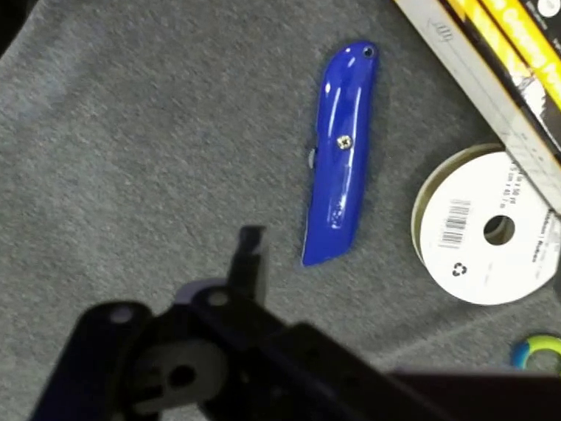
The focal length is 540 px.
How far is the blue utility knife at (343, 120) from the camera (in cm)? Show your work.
Real span ≈ 13.3 cm
Edge pixels: (330, 259), (351, 43)
Apparent span = √((351 − 330)² + (259 − 43)²) = 217 px
Depth = focal length × real span / apparent span = 540 × 13.3 / 217 = 33.1 cm
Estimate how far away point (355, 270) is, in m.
0.358
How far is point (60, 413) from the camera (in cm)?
8.3
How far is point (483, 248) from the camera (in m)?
0.337
